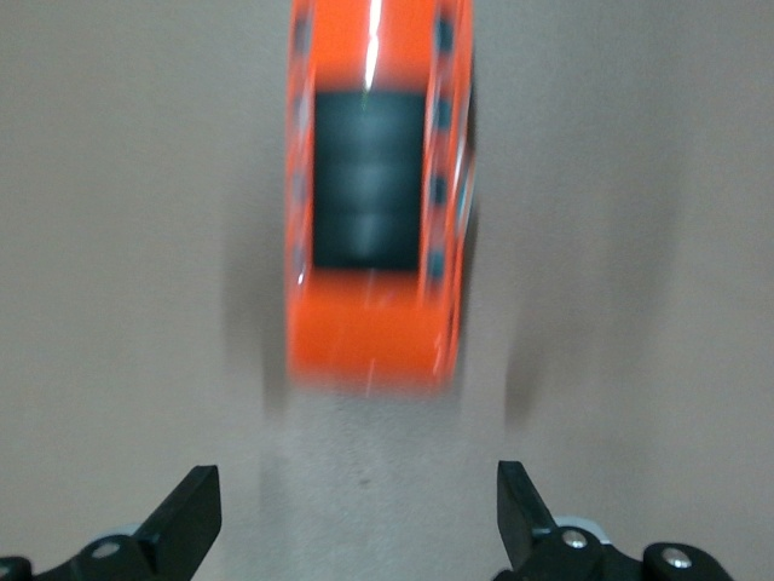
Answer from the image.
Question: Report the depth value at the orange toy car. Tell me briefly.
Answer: Around 12.4 cm.

